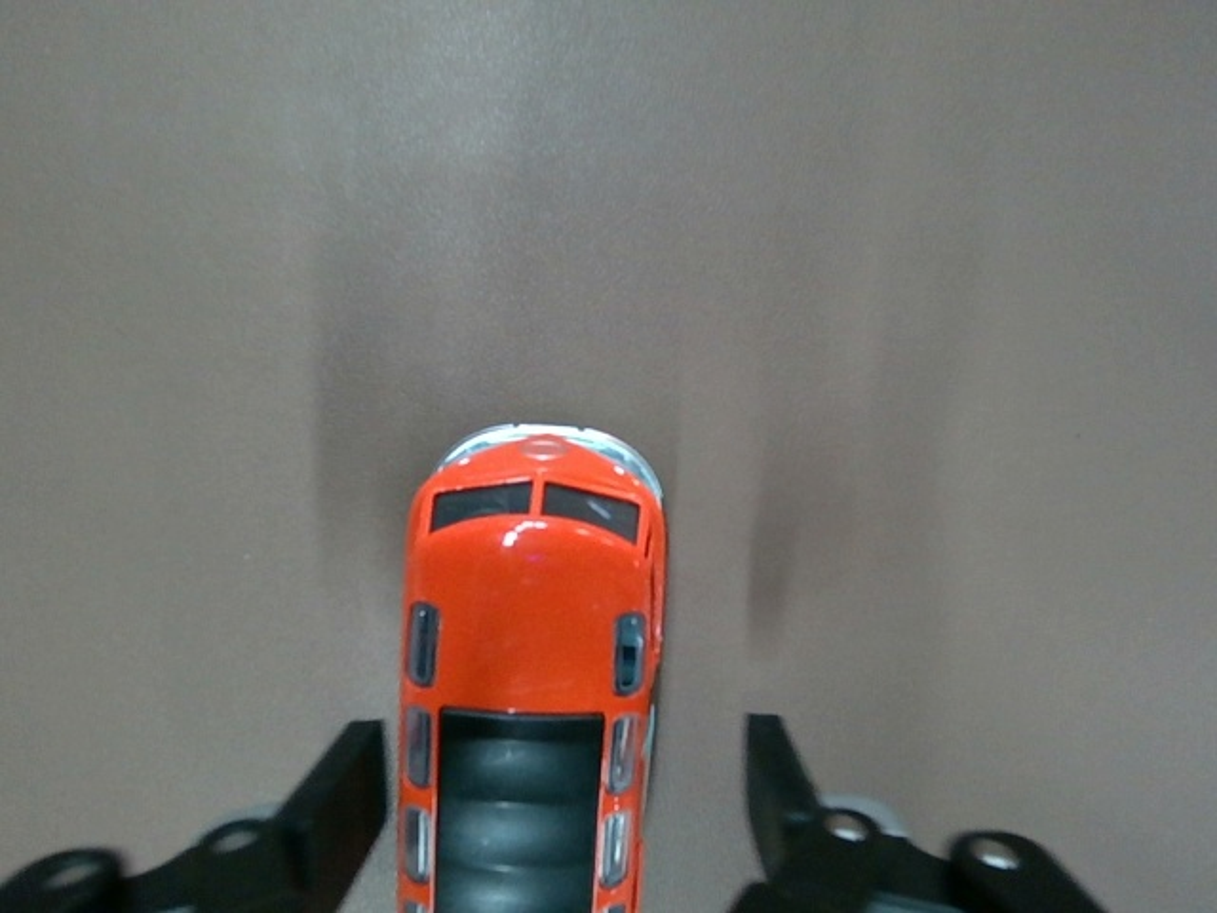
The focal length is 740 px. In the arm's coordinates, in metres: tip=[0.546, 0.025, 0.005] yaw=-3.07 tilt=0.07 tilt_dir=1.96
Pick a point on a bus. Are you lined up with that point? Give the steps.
Bus: at (560, 759)
Spot straight below the gripper: (568, 743)
Error right in the image ≈ 0.000 m
Error up in the image ≈ 0.019 m (measured in the arm's xy plane; from this camera angle, the point appears below the landing spot)
Image right, in the arm's axes = (cos(yaw), sin(yaw)) = (cos(-3.07), sin(-3.07)) = (-0.997, -0.072)
Image up, in the arm's axes = (-sin(yaw), cos(yaw)) = (0.072, -0.997)
Move = error right × image right + error up × image up = 0.000 × (-0.997, -0.072) + 0.019 × (0.072, -0.997) = (0.001, -0.019) m
New position = tip + move = (0.546, 0.025) + (0.001, -0.019) = (0.547, 0.006) m
Length of the move = √(0.001² + (-0.019)²) = 0.019 m
Lined up (within 0.02 m)? 0.019 < 0.02, so yes
